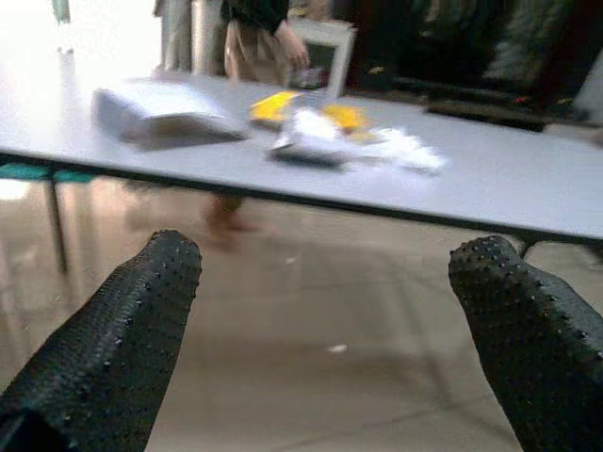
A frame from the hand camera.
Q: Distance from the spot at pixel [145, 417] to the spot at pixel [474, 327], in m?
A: I get 0.072 m.
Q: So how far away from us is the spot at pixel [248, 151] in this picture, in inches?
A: The depth is 20.6 in.
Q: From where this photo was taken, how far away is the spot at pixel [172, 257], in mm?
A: Roughly 85 mm from the viewpoint.
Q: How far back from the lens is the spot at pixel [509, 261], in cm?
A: Approximately 8.5 cm.
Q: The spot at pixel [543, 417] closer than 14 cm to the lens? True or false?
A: true
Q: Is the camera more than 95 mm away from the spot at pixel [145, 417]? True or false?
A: false
